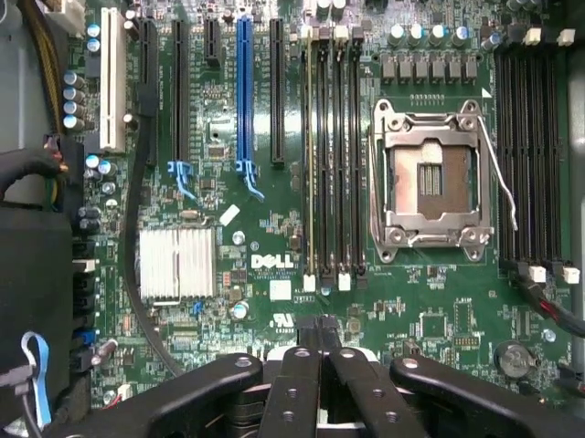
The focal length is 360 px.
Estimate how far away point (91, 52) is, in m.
0.223
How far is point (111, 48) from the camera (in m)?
0.216
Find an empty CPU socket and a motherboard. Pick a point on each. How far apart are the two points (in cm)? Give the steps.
Empty CPU socket: pixel (430, 182), depth ~ 22.5 cm
Motherboard: pixel (273, 261), depth ~ 22.6 cm
Offset across the image ~ 11.0 cm
Depth offset = 22.6 - 22.5 = 0.1 cm
Straight-line distance = sqrt(offset across the image**2 + depth offset**2) = sqrt(11.0**2 + 0.1**2) = 11.0 cm
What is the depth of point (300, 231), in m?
0.227
